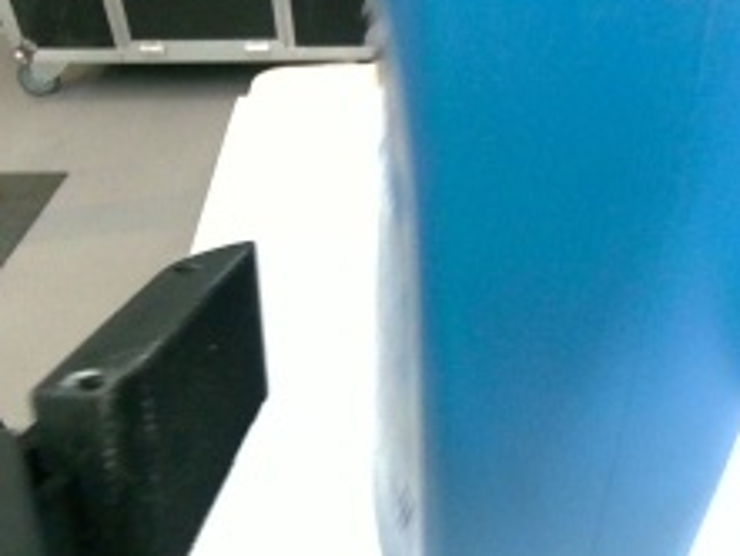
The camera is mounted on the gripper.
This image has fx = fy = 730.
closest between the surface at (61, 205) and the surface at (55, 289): the surface at (55, 289)
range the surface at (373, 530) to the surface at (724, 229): 0.18 m
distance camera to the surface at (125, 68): 2.04 m
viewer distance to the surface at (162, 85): 1.95 m
